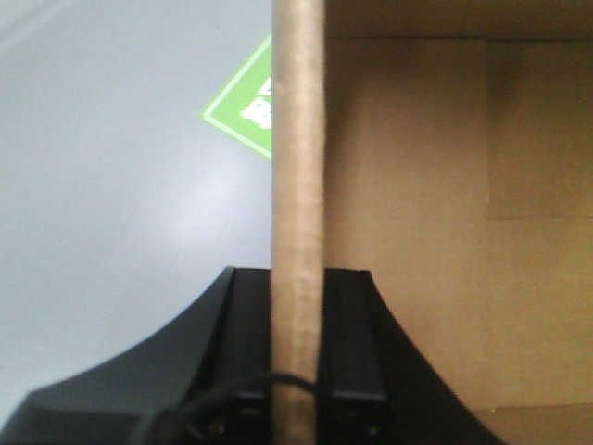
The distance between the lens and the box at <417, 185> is 30.3 centimeters.
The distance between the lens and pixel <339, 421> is 7.7 centimeters.
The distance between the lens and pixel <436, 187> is 30.5 centimeters.
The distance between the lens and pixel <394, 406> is 7.1 centimeters.
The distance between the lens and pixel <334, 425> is 7.9 centimeters.
